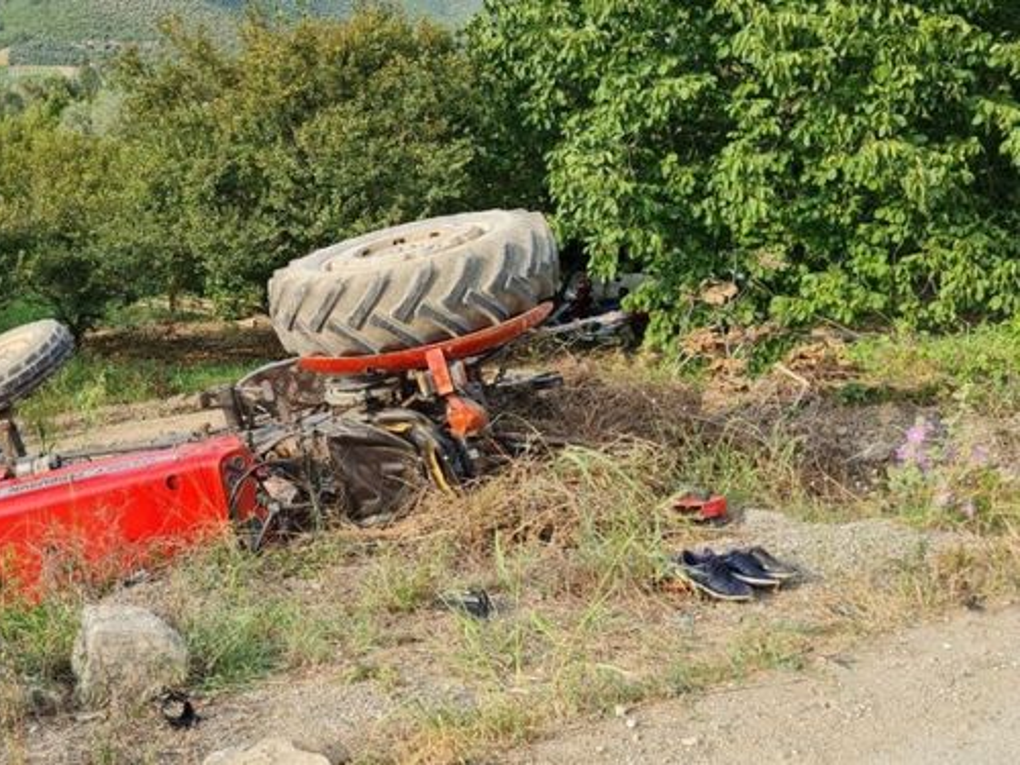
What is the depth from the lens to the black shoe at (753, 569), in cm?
501.2
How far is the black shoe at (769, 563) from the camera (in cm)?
506.2
